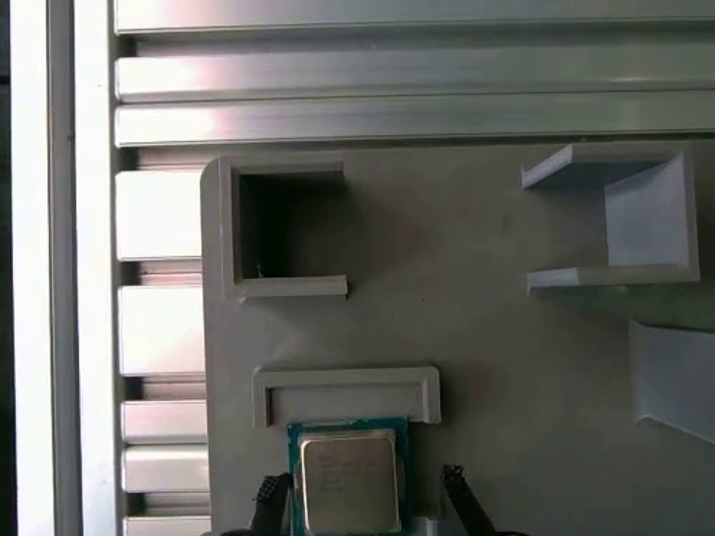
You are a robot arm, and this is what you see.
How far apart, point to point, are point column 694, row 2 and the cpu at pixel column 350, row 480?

about 20.1 cm

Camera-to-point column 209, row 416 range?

about 18.5 cm

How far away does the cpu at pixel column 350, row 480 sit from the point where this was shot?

about 17.3 cm

